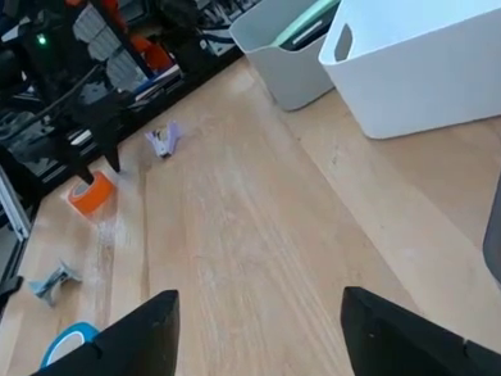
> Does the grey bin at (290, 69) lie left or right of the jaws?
Right
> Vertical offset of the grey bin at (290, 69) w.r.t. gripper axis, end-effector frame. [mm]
63 mm up
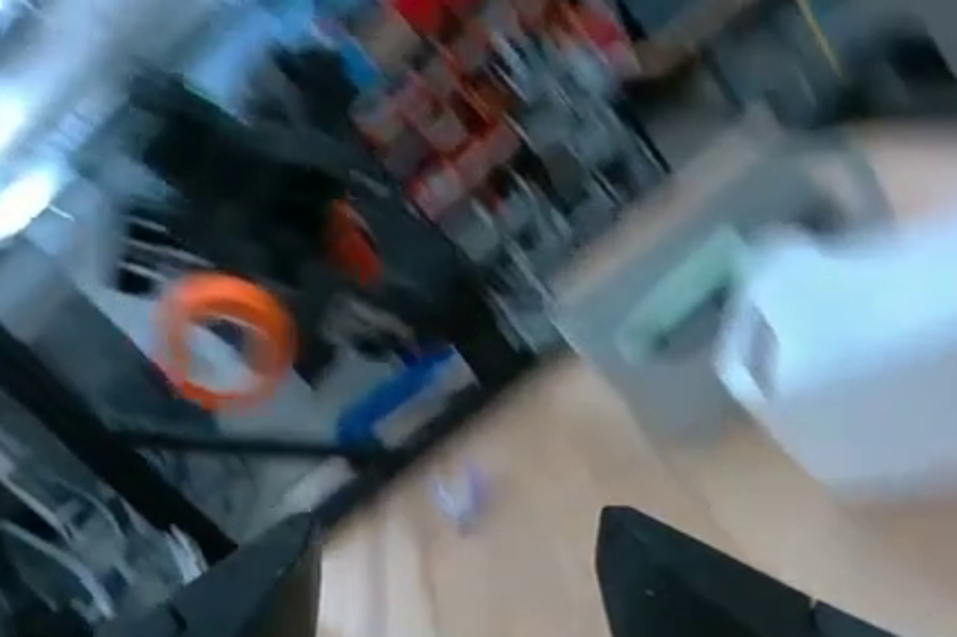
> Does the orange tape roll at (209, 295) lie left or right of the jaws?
Left
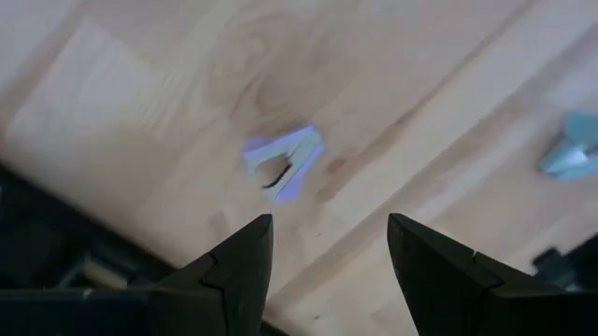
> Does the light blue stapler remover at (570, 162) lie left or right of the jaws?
Right
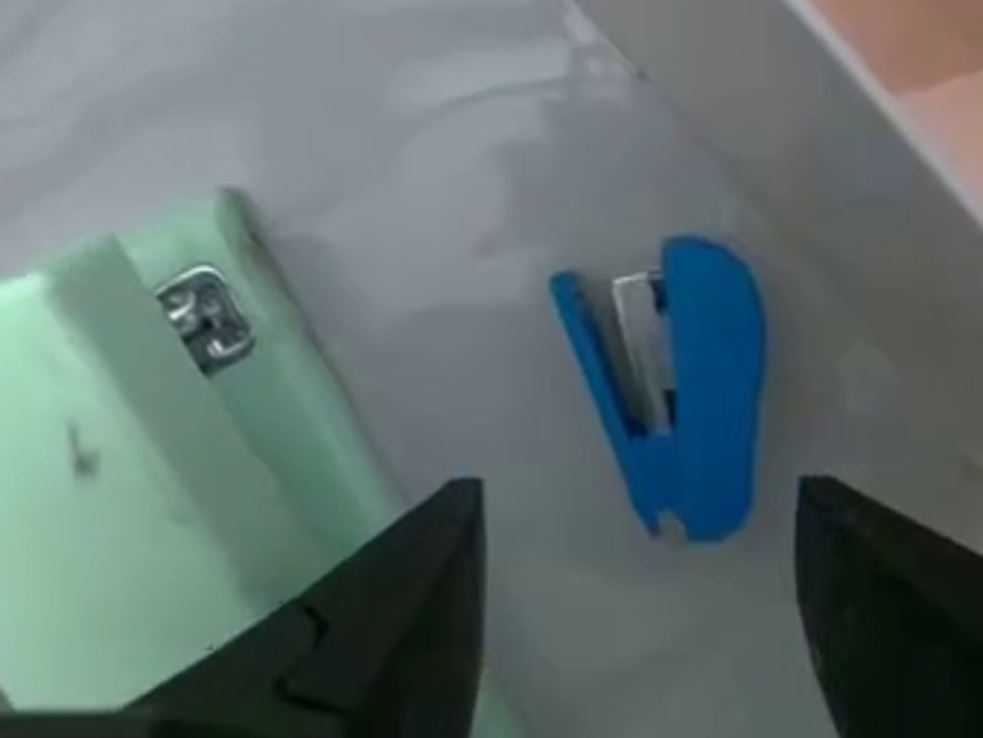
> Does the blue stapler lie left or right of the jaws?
Right
